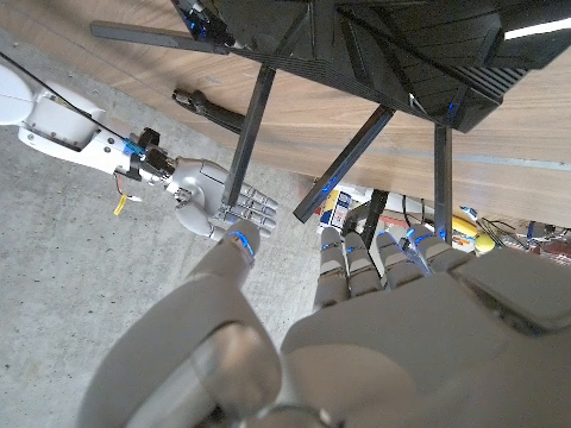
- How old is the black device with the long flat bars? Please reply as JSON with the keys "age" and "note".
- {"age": null, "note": "The photo can't show how old the device is."}
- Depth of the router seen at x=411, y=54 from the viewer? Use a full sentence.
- By my estimate, the router seen at x=411, y=54 is 0.165 m from the camera.
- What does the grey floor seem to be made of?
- Concrete
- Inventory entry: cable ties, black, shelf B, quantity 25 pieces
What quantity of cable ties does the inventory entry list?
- The entry lists 25 pieces of cable ties.
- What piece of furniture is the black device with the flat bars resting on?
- A wooden table
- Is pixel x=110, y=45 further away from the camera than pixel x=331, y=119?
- yes
